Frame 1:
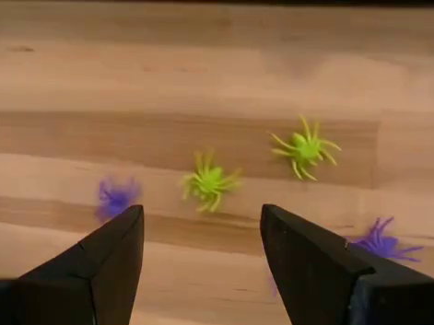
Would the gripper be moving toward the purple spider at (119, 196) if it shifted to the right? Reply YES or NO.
NO
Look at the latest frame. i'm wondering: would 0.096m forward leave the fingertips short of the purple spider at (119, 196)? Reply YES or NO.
NO
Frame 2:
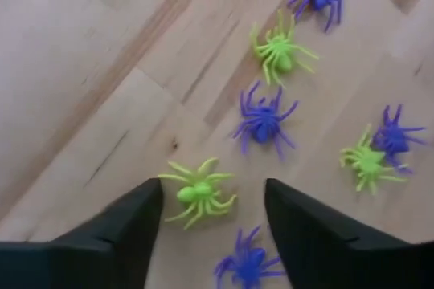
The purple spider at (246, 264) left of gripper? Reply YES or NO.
NO
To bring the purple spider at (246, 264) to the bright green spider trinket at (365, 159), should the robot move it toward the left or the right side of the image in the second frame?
right
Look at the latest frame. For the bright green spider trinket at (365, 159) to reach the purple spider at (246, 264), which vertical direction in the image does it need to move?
down
